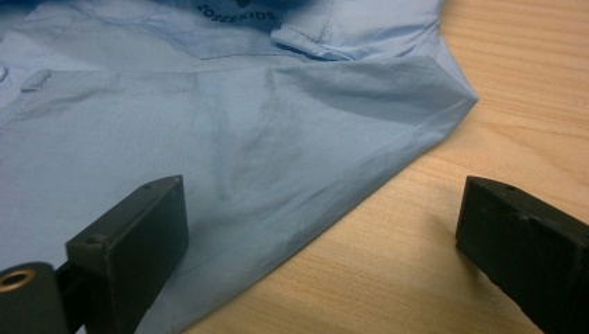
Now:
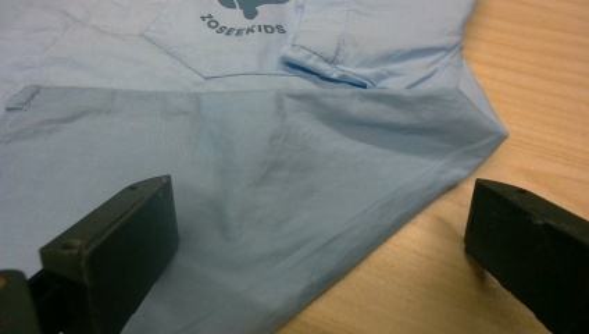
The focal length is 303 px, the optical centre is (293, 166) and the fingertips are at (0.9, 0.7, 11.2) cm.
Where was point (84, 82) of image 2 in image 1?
[91, 66]
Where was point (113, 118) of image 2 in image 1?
[118, 97]
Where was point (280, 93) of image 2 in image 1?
[270, 68]
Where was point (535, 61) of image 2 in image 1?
[498, 30]
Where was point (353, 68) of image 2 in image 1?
[338, 47]
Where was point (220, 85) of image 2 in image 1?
[215, 65]
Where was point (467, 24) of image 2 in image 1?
[444, 4]
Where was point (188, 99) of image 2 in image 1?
[186, 78]
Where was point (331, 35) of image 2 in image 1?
[317, 17]
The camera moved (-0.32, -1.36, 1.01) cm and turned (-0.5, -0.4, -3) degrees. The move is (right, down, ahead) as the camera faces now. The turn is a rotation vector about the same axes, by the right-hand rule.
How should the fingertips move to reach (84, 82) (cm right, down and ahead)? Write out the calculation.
In image 1: (91, 66)
Lens distortion: small
With the camera's turn undone = (91, 66) rotated by (0.5, 0.4, 3) degrees = (99, 53)
Parallax in y = 53 − 82 = -29 px
Pixels from centre = 53 − 166 = -113 px
Depth = (focal length × move down − pixels from centre × move ahead) / parallax = (303 × (-1.36) − (-113) × 1.01) / (-29) = (-412.08 − (-114.13)) / (-29) = -297.95 / (-29) = 10.3 cm
Right of the camera = (x − centre x) × depth / focal length = (84 − 293) × 10.3 / 303 = -7.1 cm
Down from the camera = (y − centre y) × depth / focal length = (82 − 166) × 10.3 / 303 = -2.9 cm
Offset = (right, down, depth) − fingertips = (-7.1, -2.9, 10.3) − (0.9, 0.7, 11.2) = (-8.0, -3.6, -0.9) cm
Would closing now pinch that exact spot? no
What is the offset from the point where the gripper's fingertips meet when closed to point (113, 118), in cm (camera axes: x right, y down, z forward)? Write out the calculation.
In image 1: (118, 97)
Lens distortion: small
With the camera's turn undone = (118, 97) rotated by (0.5, 0.4, 3) degrees = (124, 85)
Parallax in y = 85 − 118 = -33 px
Pixels from centre = 85 − 166 = -81 px
Depth = (focal length × move down − pixels from centre × move ahead) / parallax = (303 × (-1.36) − (-81) × 1.01) / (-33) = (-412.08 − (-81.81)) / (-33) = -330.27 / (-33) = 10.0 cm
Right of the camera = (x − centre x) × depth / focal length = (113 − 293) × 10.0 / 303 = -5.9 cm
Down from the camera = (y − centre y) × depth / focal length = (118 − 166) × 10.0 / 303 = -1.6 cm
Offset = (right, down, depth) − fingertips = (-5.9, -1.6, 10.0) − (0.9, 0.7, 11.2) = (-6.8, -2.3, -1.2) cm
Would closing now pinch that exact spot? no
